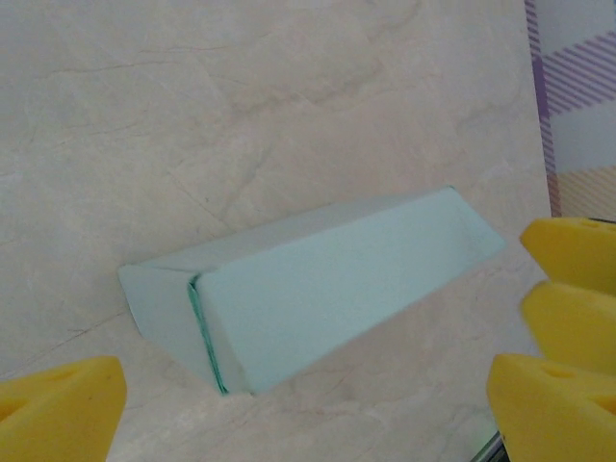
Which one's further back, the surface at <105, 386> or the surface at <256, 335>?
surface at <256, 335>
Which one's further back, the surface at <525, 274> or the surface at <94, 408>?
surface at <525, 274>
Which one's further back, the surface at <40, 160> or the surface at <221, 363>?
surface at <40, 160>
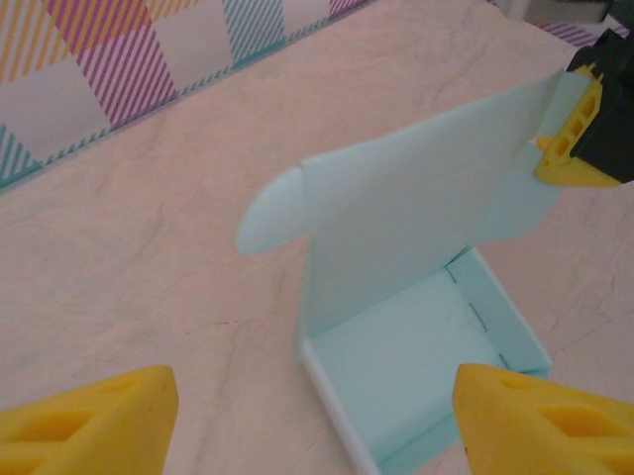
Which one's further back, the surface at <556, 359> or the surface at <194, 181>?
surface at <194, 181>
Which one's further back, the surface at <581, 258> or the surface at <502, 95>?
surface at <581, 258>
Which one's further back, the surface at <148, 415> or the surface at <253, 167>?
surface at <253, 167>
